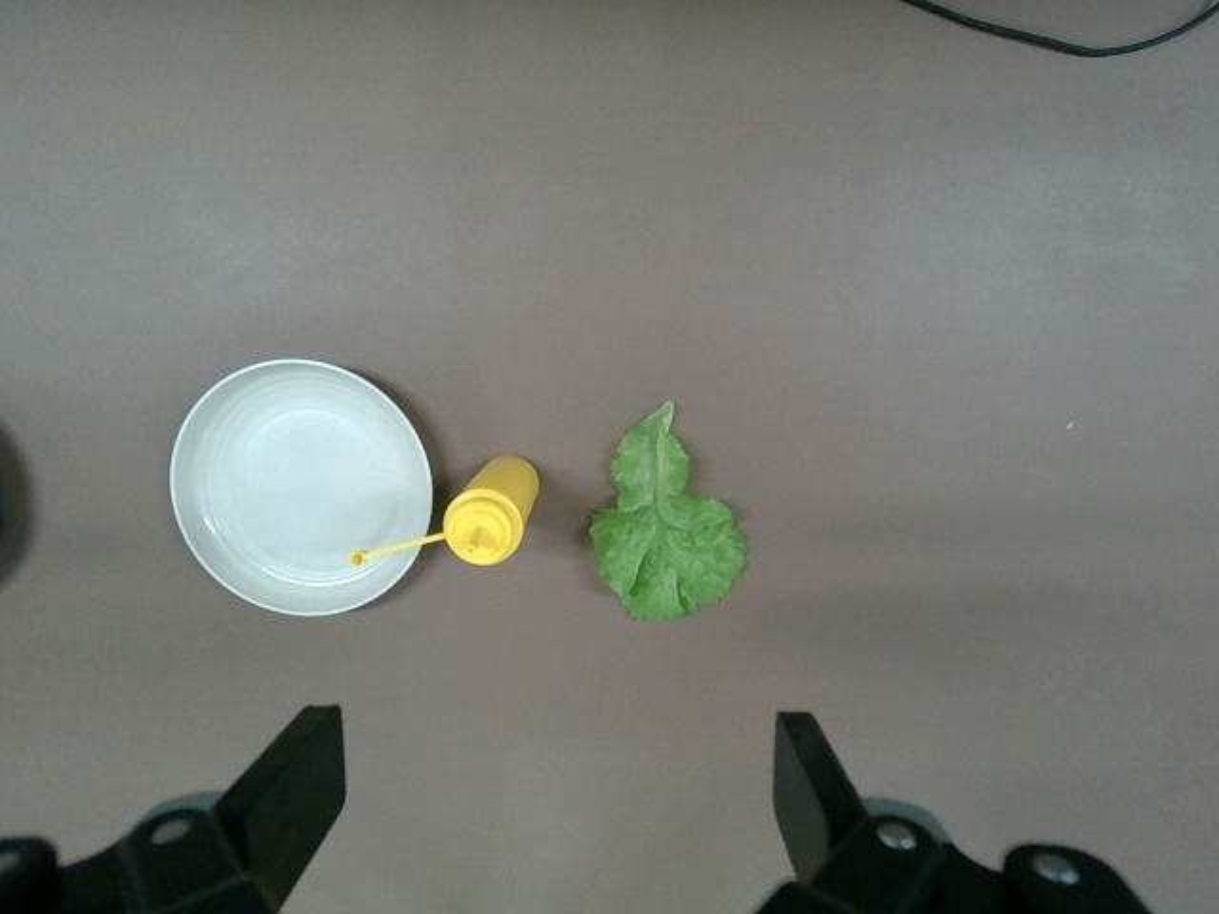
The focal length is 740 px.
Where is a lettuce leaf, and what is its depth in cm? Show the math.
Position in the image: (671, 551)
Endpoints: (617, 454), (701, 606)
Size in the image = sqrt((701 - 617)^2 + (606 - 454)^2) = 174 px
True size: about 13.9 cm
Distance from the camera = focal length * true size / size in the image = 740 * 13.9 / 174 = 59.1 cm
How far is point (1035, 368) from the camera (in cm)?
57.2
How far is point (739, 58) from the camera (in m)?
0.54
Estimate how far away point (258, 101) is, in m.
0.54
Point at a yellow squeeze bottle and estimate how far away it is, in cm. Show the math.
Position in the image: (488, 515)
Endpoints: (468, 486), (522, 534)
Size in the image = sqrt((522 - 468)^2 + (534 - 486)^2) = 72 px
True size: about 4.4 cm
Distance from the camera = focal length * true size / size in the image = 740 * 4.4 / 72 = 45.2 cm
